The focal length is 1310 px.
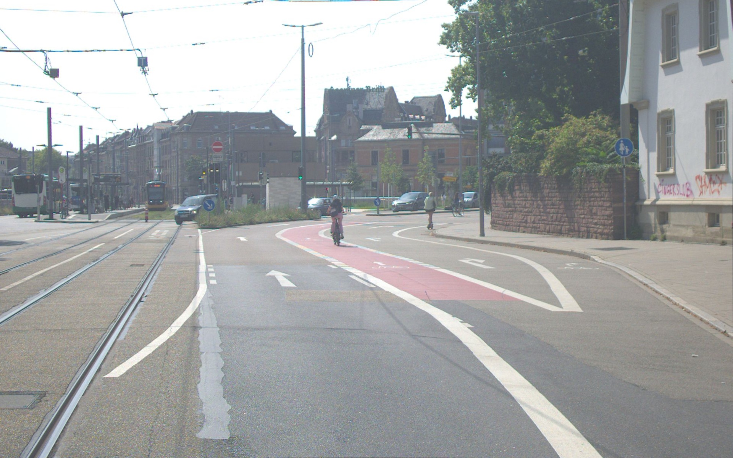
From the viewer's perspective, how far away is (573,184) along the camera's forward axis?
47.5 meters

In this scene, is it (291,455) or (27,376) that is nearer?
(291,455)

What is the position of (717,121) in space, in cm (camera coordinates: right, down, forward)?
(979, -283, 3618)

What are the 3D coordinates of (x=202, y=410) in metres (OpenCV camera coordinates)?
(-1.12, 1.28, 9.02)

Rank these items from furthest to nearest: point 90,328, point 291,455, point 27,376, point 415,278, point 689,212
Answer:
point 689,212 → point 415,278 → point 90,328 → point 27,376 → point 291,455

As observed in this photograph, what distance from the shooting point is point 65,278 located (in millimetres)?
22834

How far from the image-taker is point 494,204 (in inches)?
1978

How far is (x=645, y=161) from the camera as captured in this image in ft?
136

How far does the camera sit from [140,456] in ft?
24.3

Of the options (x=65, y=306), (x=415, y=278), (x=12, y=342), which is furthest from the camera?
(x=415, y=278)

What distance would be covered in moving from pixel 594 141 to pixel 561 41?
358 inches

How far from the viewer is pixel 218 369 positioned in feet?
36.5

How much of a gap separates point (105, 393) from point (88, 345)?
313 centimetres

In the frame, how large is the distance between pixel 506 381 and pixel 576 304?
8.12 metres

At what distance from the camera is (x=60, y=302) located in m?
17.9

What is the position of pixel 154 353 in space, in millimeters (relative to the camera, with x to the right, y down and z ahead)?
(-1947, 1190, 12167)

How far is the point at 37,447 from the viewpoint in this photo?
784 centimetres

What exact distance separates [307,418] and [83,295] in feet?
35.5

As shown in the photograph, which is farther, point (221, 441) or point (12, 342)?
point (12, 342)

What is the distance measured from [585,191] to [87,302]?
30685mm

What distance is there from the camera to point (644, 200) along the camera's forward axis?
4158cm

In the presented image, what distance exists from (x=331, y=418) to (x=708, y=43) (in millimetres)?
30092

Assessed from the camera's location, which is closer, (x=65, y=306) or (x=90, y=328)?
(x=90, y=328)
